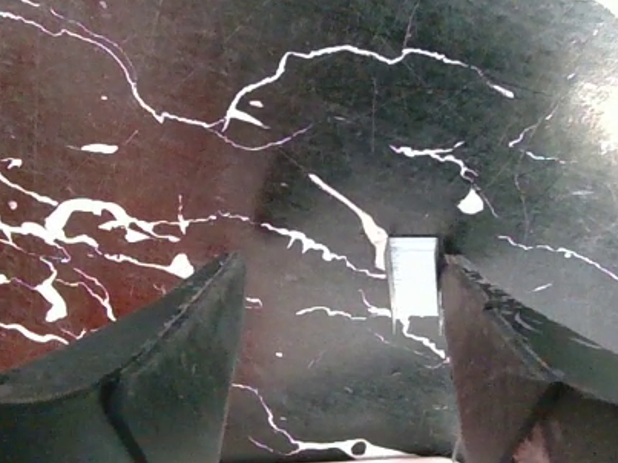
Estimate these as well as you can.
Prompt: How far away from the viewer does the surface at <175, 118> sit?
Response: 0.147m

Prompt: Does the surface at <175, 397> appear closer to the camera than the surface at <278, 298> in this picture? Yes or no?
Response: yes

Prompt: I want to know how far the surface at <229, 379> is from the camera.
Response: 0.132m

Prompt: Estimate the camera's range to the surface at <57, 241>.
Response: 0.179m

